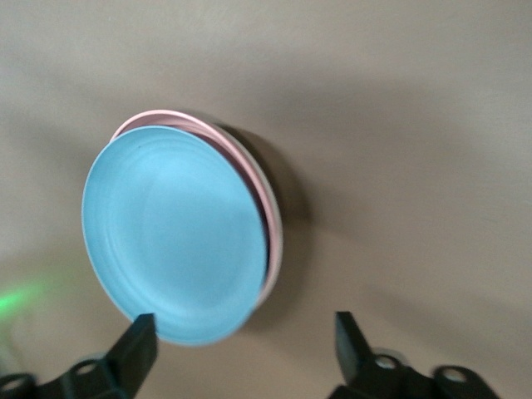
Q: Is the light blue plate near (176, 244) right of the gripper or left of it?
A: Left.
Q: how far is the light blue plate off the gripper line vertically in the hand cam
Answer in millimeters.
A: Up: 2 mm.
Q: Along the line the hand is pointing, how far ahead of the fingertips does the light blue plate lie? Answer in millimeters.
A: 141 mm.
